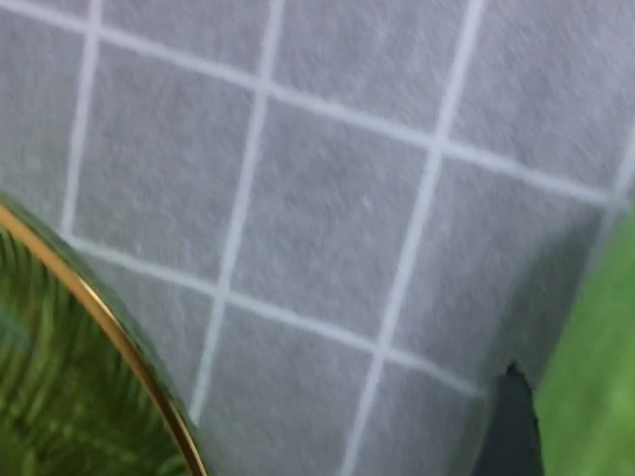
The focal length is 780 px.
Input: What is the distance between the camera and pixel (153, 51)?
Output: about 17 centimetres
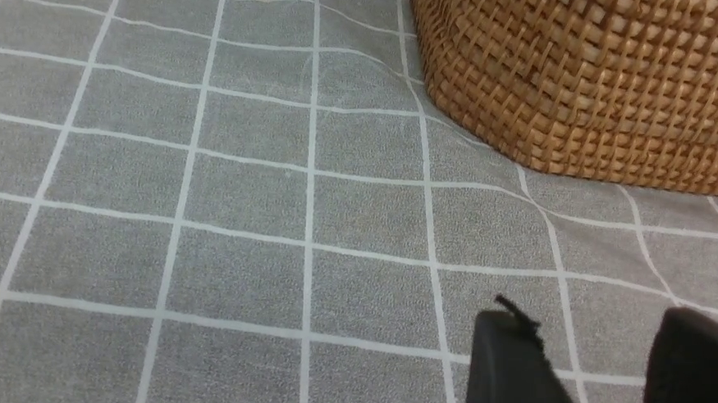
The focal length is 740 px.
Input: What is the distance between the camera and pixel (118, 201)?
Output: about 26 centimetres
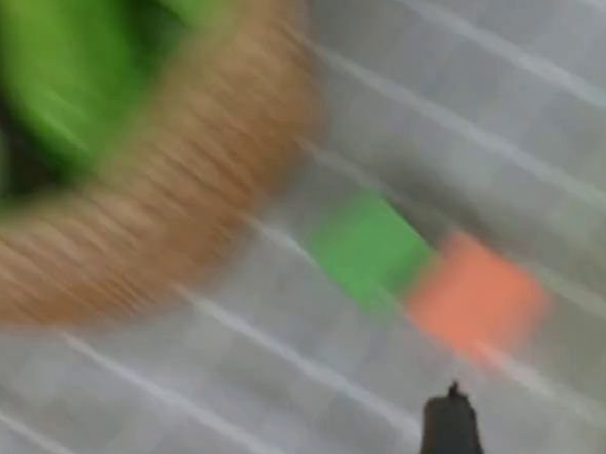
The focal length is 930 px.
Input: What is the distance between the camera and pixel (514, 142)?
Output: about 37 centimetres
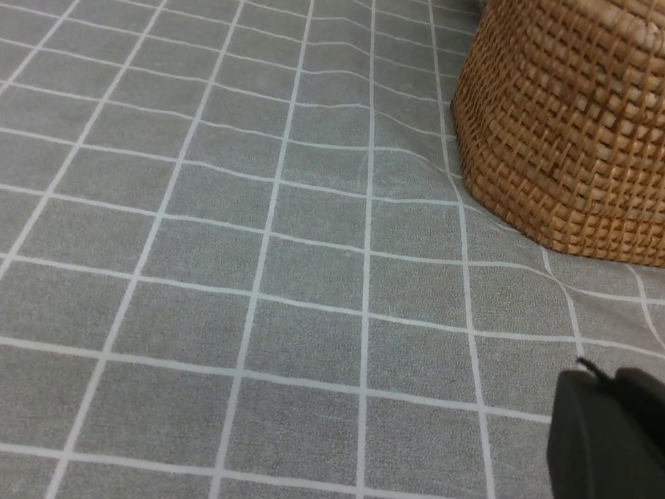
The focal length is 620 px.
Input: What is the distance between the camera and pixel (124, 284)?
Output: about 25 centimetres
